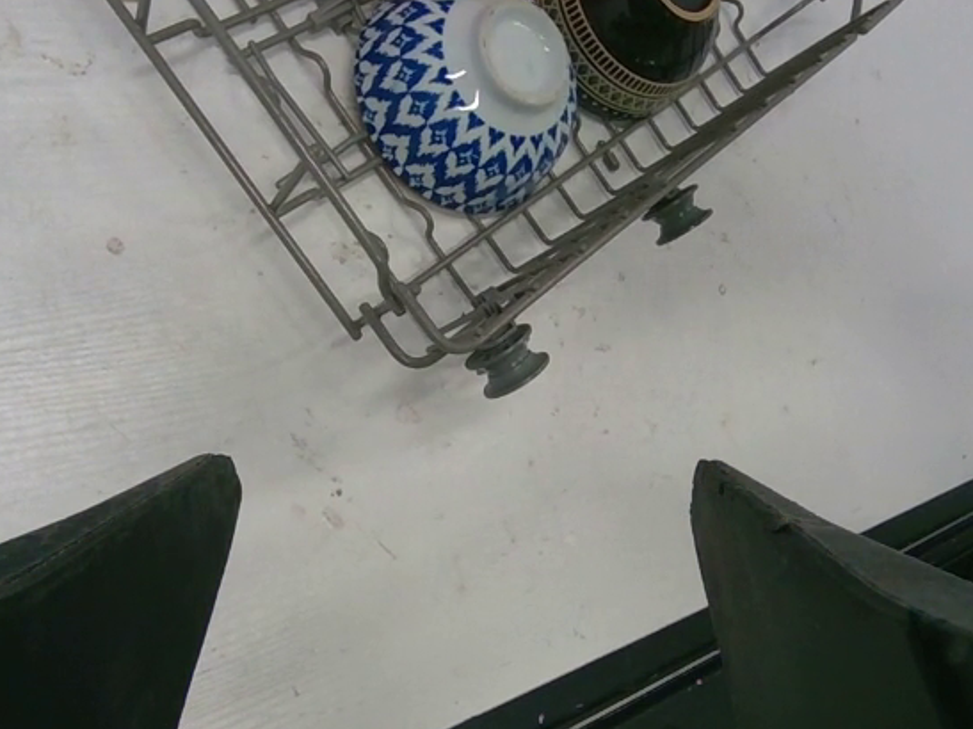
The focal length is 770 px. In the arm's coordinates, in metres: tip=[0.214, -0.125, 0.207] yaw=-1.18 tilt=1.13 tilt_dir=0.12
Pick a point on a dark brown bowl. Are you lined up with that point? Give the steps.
Dark brown bowl: at (627, 0)
Where the gripper would land if lowered vertically: (239, 496)
Error right in the picture ≈ 0.159 m
Error up in the picture ≈ 0.248 m
Picture right, in the arm's axes = (cos(yaw), sin(yaw)) = (cos(-1.18), sin(-1.18)) = (0.381, -0.925)
Picture up, in the arm's axes = (-sin(yaw), cos(yaw)) = (0.925, 0.381)
Move = error right · picture right + error up · picture up = 0.159 · (0.381, -0.925) + 0.248 · (0.925, 0.381) = (0.290, -0.053) m
Target = tip + move = (0.214, -0.125) + (0.290, -0.053) = (0.504, -0.178) m
Distance to move = √(0.290² + (-0.053)²) = 0.295 m
Lined up (within 0.02 m)? 0.295 ≥ 0.02, so no
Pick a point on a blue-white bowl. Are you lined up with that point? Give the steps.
Blue-white bowl: at (463, 77)
Where the gripper would land if lowered vertically: (239, 496)
Error right in the picture ≈ 0.070 m
Error up in the picture ≈ 0.180 m
Picture right, in the arm's axes = (cos(yaw), sin(yaw)) = (cos(-1.18), sin(-1.18)) = (0.381, -0.925)
Picture up, in the arm's axes = (-sin(yaw), cos(yaw)) = (0.925, 0.381)
Move = error right · picture right + error up · picture up = 0.070 · (0.381, -0.925) + 0.180 · (0.925, 0.381) = (0.193, 0.004) m
Target = tip + move = (0.214, -0.125) + (0.193, 0.004) = (0.407, -0.121) m
Distance to move = √(0.193² + 0.004²) = 0.193 m
Lined up (within 0.02 m)? 0.193 ≥ 0.02, so no
